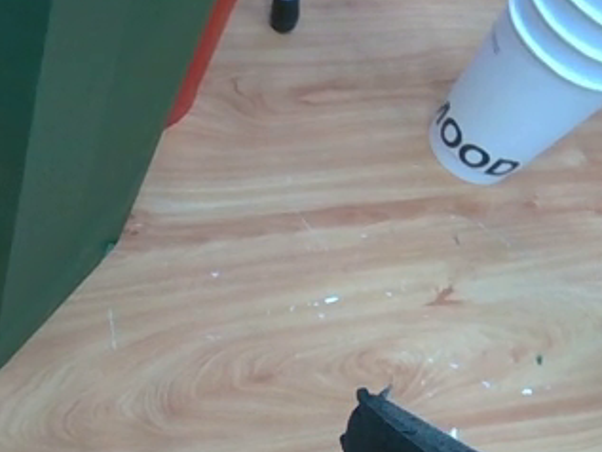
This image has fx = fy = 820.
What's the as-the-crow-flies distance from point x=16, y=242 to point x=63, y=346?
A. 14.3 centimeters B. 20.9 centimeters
A
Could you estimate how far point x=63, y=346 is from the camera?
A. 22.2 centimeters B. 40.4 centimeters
B
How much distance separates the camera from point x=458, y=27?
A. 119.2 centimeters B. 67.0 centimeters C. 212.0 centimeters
B
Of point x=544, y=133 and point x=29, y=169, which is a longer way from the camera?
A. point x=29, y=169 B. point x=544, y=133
B
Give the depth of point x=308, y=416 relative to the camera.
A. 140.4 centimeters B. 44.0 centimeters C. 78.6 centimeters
B
